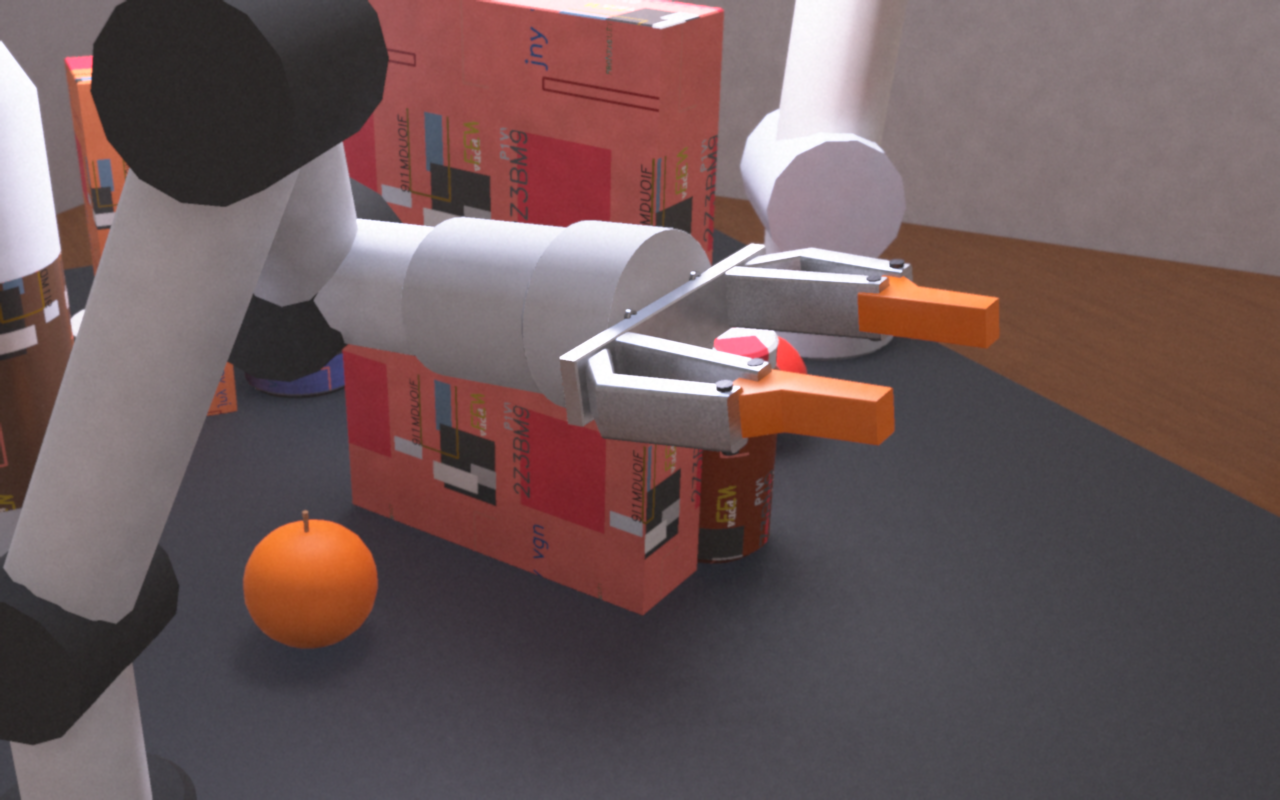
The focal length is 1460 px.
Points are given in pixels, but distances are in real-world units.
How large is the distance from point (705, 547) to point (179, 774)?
294 mm

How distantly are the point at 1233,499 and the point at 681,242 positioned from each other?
0.528m

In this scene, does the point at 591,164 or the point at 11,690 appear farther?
the point at 591,164

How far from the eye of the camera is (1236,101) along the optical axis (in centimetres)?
375.5

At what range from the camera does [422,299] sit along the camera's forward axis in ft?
1.487

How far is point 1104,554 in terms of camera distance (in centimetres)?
77.6

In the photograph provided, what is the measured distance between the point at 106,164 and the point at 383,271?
413mm

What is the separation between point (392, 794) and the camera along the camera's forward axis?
59.1 cm

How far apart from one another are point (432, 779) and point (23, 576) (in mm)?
202

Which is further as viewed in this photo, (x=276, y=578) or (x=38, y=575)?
(x=276, y=578)

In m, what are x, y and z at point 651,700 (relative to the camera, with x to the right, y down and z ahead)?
(0.005, 0.134, 0.652)

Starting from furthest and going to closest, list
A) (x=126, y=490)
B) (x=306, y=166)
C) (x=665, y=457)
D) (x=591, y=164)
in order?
(x=665, y=457) > (x=591, y=164) > (x=126, y=490) > (x=306, y=166)

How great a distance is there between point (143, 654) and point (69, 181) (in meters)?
3.766

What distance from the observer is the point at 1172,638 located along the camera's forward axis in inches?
27.82

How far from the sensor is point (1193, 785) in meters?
0.609

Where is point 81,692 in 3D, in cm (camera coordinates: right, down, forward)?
(-17.7, 9.3, 46.4)

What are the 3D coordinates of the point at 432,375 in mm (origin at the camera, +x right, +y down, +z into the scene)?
(-104, -12, 734)

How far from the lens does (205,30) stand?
0.360 metres

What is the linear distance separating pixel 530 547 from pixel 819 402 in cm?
39.6

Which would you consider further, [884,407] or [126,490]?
[126,490]

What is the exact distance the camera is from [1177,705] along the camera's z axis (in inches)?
25.92

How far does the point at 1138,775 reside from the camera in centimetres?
61.4

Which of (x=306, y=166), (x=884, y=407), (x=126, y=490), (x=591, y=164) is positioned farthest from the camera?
(x=591, y=164)
